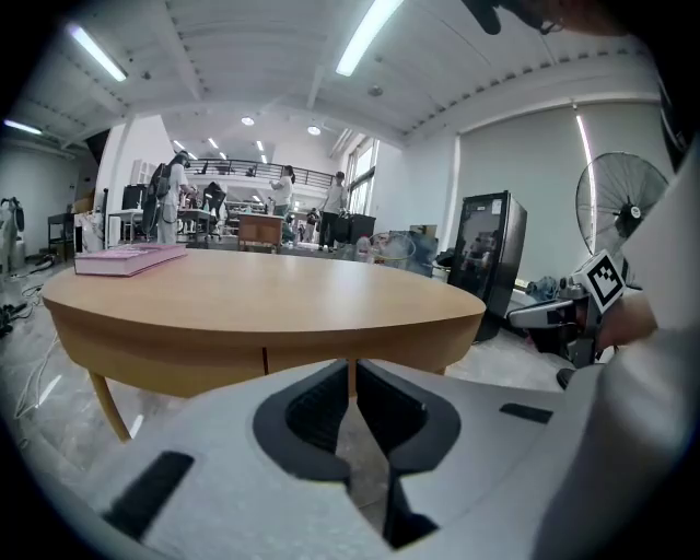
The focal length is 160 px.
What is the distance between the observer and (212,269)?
26.9cm

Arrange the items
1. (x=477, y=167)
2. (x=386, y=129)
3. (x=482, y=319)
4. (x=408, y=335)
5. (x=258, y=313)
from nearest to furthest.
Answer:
(x=258, y=313) < (x=408, y=335) < (x=482, y=319) < (x=477, y=167) < (x=386, y=129)

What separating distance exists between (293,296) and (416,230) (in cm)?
270.4

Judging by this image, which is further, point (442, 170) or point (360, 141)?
point (360, 141)

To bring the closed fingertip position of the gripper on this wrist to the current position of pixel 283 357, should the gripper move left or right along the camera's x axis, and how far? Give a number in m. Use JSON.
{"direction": "left", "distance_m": 0.066}

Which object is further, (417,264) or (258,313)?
(417,264)

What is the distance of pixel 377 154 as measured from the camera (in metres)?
3.80

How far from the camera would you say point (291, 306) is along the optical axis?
178 millimetres

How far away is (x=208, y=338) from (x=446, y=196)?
2.72 metres

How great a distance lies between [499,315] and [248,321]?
5.072 ft

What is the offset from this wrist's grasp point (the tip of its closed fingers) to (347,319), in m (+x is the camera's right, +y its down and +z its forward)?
(-0.009, -0.010, 0.057)

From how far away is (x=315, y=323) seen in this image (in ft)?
0.50

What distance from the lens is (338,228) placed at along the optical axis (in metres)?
3.16

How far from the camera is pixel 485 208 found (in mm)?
912

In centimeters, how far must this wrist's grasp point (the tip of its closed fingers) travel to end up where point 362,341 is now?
4.9

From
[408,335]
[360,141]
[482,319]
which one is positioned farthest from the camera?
[360,141]

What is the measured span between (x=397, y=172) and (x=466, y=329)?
3.76 m

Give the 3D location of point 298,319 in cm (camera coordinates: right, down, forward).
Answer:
(-4.9, 4.1, 15.2)

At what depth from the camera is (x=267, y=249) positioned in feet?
7.64

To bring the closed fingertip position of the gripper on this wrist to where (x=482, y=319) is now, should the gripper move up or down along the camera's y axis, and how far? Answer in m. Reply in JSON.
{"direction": "down", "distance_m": 0.239}

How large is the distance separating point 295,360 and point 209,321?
3.40 inches

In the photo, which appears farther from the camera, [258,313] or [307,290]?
[307,290]

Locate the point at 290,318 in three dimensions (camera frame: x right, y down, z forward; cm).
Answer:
(-5.6, 4.0, 15.2)

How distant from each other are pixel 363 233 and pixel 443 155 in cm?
197.9

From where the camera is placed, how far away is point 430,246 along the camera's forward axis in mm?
2086

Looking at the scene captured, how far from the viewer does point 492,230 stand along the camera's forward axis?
2.848ft

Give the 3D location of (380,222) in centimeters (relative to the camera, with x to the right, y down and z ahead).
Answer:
(73.2, -129.6, 369.2)
